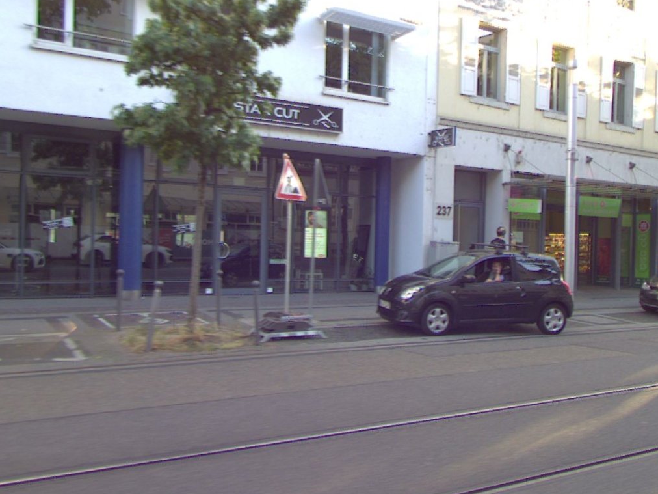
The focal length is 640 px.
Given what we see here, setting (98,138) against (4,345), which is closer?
(4,345)

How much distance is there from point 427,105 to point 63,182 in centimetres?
1149

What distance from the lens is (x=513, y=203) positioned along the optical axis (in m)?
17.9

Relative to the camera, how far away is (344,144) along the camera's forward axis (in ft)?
53.1

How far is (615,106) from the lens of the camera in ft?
71.9

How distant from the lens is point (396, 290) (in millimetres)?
11451

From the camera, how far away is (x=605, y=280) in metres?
22.6

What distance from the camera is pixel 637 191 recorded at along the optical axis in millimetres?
21480

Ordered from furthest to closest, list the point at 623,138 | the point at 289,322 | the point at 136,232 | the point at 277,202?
the point at 623,138 > the point at 136,232 > the point at 277,202 > the point at 289,322

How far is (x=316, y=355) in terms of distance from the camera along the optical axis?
8.38 metres

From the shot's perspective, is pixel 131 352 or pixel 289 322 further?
pixel 289 322

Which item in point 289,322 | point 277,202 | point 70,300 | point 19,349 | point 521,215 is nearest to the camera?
point 19,349

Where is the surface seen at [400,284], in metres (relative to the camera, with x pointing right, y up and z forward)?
(1.29, -0.64, 11.44)

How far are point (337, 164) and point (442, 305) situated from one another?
6.87 m

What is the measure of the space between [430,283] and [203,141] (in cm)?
462

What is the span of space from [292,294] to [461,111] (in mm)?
6889

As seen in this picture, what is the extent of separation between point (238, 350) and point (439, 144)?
399 inches

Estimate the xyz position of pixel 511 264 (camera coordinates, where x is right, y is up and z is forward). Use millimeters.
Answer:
(3344, -309, 11739)

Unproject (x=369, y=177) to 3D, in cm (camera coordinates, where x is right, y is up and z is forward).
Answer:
(117, 193, 1843)

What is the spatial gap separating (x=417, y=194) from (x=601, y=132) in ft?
25.7

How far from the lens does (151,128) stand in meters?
8.84

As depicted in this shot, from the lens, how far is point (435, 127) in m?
16.7

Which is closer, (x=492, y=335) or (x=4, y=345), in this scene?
(x=4, y=345)
